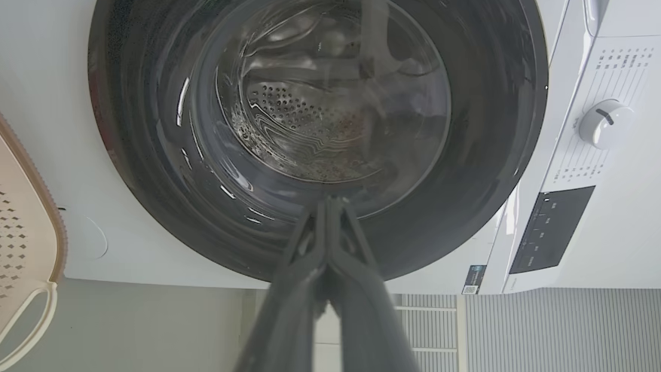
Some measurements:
### how far is pixel (417,71) from pixel (1,285) in real life
Use cm. Tell me briefly.
The distance is about 56.7 cm.

### Pixel (163,200) is how far from the camera? Use cm. Tell me briefly.
Roughly 47.9 cm from the viewpoint.

### distance camera pixel (518,29)
Use cm. Tell me briefly.
35.0 cm from the camera.

### At what distance from the camera does pixel (124,355) appear? Use cm. Tell me briefly.
Maybe 86.0 cm.

### How far away from the viewer does pixel (1,285) sit? Use cm. Tell me briefly.
Its depth is about 44.3 cm.

### Along the viewing direction, how far away is pixel (417,71)? Use cm. Tell me briefly.
43.2 cm or so.

### Depth estimate for pixel (114,157), please. Use cm. Tell me briefly.
I'd estimate 44.7 cm.

### What is the depth value of pixel (85,171)? Use cm. Tell me briefly.
I'd estimate 50.5 cm.

